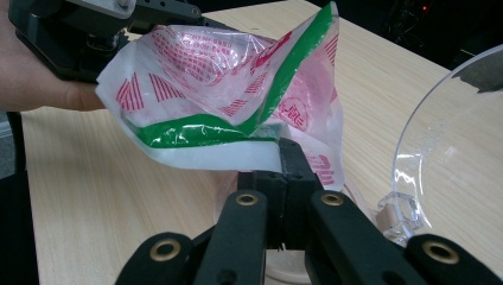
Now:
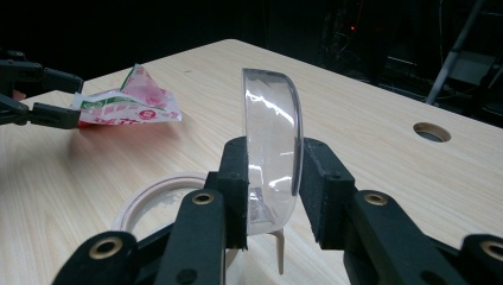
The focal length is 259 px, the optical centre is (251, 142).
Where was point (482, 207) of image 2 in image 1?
out of view
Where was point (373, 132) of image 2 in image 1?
[469, 135]
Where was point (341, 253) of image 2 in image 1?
hidden
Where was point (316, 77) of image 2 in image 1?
[399, 59]
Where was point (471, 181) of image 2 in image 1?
out of view
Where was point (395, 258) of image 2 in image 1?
on the gripper
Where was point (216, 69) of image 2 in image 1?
[286, 31]
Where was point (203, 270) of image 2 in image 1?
on the gripper
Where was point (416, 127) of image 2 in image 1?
out of view
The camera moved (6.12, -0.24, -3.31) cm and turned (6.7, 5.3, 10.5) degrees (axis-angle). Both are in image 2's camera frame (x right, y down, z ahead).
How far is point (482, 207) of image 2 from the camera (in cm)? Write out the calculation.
Same point in image 1: out of view, so can't triangulate
Depth by eye ≈ 27.7 cm
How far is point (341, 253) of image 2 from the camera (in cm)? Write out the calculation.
Same point in image 1: hidden, so can't triangulate
Depth by eye ≈ 23.7 cm
